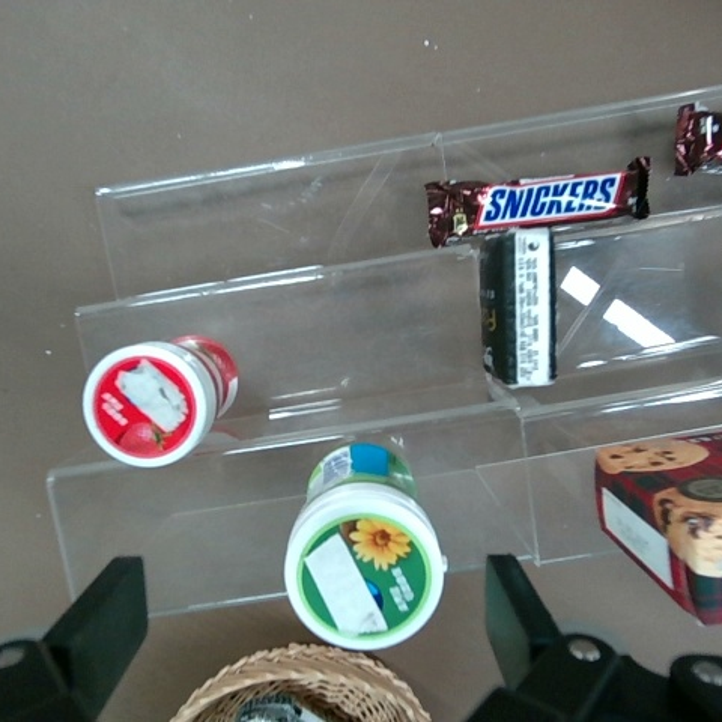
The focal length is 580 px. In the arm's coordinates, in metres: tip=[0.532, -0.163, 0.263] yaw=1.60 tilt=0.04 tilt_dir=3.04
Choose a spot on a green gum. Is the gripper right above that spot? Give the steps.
Green gum: pixel (363, 549)
Spot straight below the gripper: (325, 509)
Error right in the image ≈ 0.013 m
Error up in the image ≈ -0.012 m
Image right, in the arm's axes = (cos(yaw), sin(yaw)) = (cos(1.60), sin(1.60)) = (-0.029, 1.000)
Image up, in the arm's axes = (-sin(yaw), cos(yaw)) = (-1.000, -0.029)
Move = error right × image right + error up × image up = 0.013 × (-0.029, 1.000) + (-0.012) × (-1.000, -0.029) = (0.012, 0.013) m
Goal = tip + move = (0.532, -0.163) + (0.012, 0.013) = (0.544, -0.150) m
Distance to move = √(0.012² + 0.013²) = 0.018 m
Lined up (within 0.02 m)? 0.018 < 0.02, so yes
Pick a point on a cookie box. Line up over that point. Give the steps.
Cookie box: pixel (710, 510)
Spot straight below the gripper: (325, 509)
Error right in the image ≈ 0.132 m
Error up in the image ≈ -0.004 m
Image right, in the arm's axes = (cos(yaw), sin(yaw)) = (cos(1.60), sin(1.60)) = (-0.029, 1.000)
Image up, in the arm's axes = (-sin(yaw), cos(yaw)) = (-1.000, -0.029)
Move = error right × image right + error up × image up = 0.132 × (-0.029, 1.000) + (-0.004) × (-1.000, -0.029) = (0.000, 0.132) m
Goal = tip + move = (0.532, -0.163) + (0.000, 0.132) = (0.532, -0.031) m
Distance to move = √(0.000² + 0.132²) = 0.132 m
Lined up before the move (within 0.02 m)? 0.132 ≥ 0.02, so no
